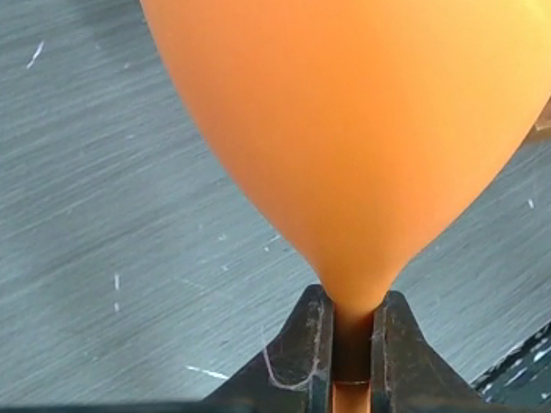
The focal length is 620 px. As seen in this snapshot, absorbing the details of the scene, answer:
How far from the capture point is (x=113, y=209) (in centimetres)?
44.7

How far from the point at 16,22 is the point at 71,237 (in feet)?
0.534

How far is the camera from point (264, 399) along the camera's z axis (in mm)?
80

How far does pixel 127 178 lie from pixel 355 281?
0.361 metres

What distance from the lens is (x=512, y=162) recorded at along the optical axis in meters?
0.545

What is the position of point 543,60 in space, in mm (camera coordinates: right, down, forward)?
(39, -21, 85)

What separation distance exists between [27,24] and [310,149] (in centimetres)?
43.9

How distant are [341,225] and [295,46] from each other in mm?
33

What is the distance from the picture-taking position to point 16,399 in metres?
0.398

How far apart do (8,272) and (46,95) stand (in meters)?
0.128

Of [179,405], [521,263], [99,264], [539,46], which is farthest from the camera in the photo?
[521,263]

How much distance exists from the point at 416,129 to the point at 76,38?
17.29 inches

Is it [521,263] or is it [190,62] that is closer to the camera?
[190,62]

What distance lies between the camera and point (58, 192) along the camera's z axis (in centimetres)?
44.2

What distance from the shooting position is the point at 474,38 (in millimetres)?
78

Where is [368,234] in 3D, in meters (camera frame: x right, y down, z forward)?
(0.016, 0.005, 0.104)

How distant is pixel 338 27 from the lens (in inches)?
3.02

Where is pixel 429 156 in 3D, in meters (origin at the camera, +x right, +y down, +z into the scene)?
(0.023, -0.007, 0.089)

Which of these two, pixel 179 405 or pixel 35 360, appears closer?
pixel 179 405

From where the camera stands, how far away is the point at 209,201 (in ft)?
1.527

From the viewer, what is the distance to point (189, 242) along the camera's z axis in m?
0.452

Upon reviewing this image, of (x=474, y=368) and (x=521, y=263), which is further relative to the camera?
(x=521, y=263)

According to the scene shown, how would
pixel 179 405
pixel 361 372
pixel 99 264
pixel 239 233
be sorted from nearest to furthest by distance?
1. pixel 179 405
2. pixel 361 372
3. pixel 99 264
4. pixel 239 233
